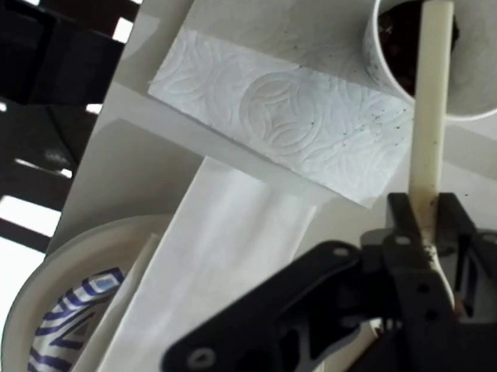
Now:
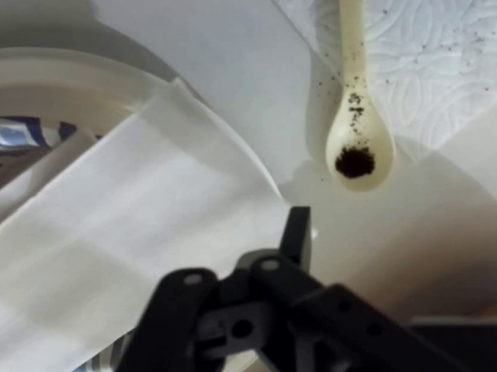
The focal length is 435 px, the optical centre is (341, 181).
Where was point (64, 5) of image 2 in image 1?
[113, 192]
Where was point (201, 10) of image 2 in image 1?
[198, 164]
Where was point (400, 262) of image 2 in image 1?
hidden
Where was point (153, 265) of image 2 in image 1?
hidden
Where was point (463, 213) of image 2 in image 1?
hidden
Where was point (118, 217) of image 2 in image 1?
[184, 316]
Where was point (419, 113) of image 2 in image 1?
[360, 176]
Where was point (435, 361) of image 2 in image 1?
on the gripper
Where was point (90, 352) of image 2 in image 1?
out of view
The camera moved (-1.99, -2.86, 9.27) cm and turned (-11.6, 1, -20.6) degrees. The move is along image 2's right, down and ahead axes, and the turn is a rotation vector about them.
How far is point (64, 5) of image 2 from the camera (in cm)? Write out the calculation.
Same point in image 1: (113, 192)
Lens distortion: small
Without the rotation = (113, 192) rotated by (11.6, -1, 20.6) degrees = (123, 18)
Parallax in x = 123 - 64 = 59 px
Pixels from centre = 123 - 341 = -218 px
Depth = (focal length * move right - pixels from centre * move ahead) / parallax = (435 * (-1.99) - (-218) * 9.27) / 59 = (-865.65 - (-2020.86)) / 59 = 1155.21 / 59 = 19.6 cm
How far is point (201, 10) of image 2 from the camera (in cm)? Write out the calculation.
Same point in image 1: (198, 164)
Lens distortion: small
Without the rotation = (198, 164) rotated by (11.6, -1, 20.6) degrees = (216, 22)
Parallax in x = 216 - 201 = 15 px
Pixels from centre = 216 - 341 = -125 px
Depth = (focal length * move right - pixels from centre * move ahead) / parallax = (435 * (-1.99) - (-125) * 9.27) / 15 = (-865.65 - (-1158.75)) / 15 = 293.1 / 15 = 19.5 cm
